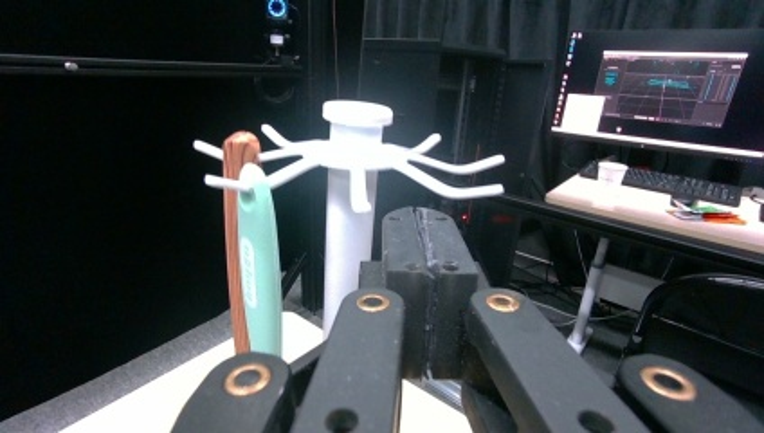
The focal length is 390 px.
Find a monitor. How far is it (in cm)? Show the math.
Location: (662, 92)
Endpoints: (657, 31), (657, 148)
Apparent span = 148 − 31 = 117 px
Actual span ≈ 36.6 cm
Depth = focal length × actual span ÷ apparent span = 390 × 36.6 ÷ 117 = 122.0 cm
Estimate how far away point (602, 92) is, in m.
1.343
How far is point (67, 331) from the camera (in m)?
1.139
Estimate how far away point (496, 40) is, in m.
1.928
